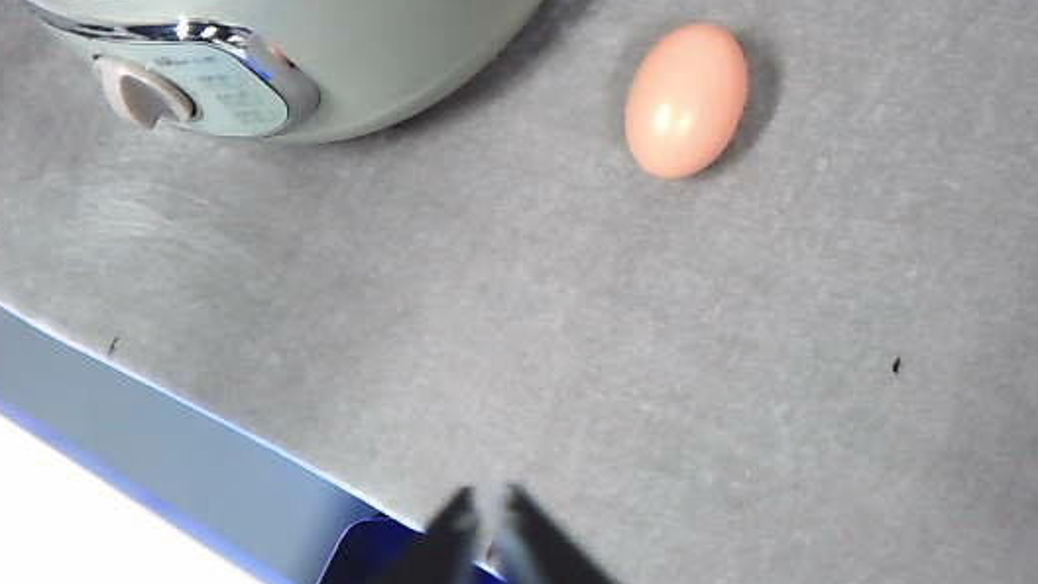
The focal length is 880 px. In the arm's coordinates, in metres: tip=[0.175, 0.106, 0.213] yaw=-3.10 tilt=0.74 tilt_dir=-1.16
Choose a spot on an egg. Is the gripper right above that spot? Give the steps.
Egg: at (687, 93)
Spot straight below the gripper: (664, 575)
Error right in the image ~ 0.022 m
Error up in the image ~ 0.167 m
Image right, in the arm's axes = (cos(yaw), sin(yaw)) = (cos(-3.10), sin(-3.10)) = (-0.999, -0.042)
Image up, in the arm's axes = (-sin(yaw), cos(yaw)) = (0.042, -0.999)
Move = error right * image right + error up * image up = 0.022 * (-0.999, -0.042) + 0.167 * (0.042, -0.999) = (-0.015, -0.168) m
Goal = tip + move = (0.175, 0.106) + (-0.015, -0.168) = (0.160, -0.062) m
Distance to move = sqrt((-0.015)**2 + (-0.168)**2) = 0.169 m
Lined up (within 0.02 m)? 0.169 >= 0.02, so no
